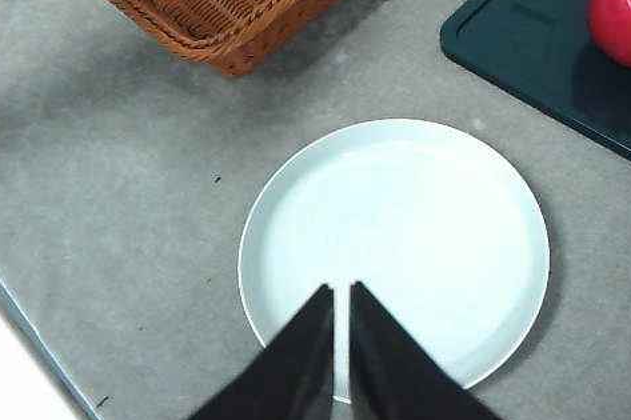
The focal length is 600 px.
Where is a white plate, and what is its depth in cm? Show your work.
Pixel: (406, 207)
Edge pixels: (240, 275), (545, 238)
Apparent span = √((545 − 240)² + (275 − 238)²) = 307 px
Physical span ≈ 18.3 cm
Depth = focal length × physical span / apparent span = 600 × 18.3 / 307 = 35.8 cm
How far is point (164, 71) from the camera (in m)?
0.502
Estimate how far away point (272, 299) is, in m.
0.369
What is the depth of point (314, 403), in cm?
9.1
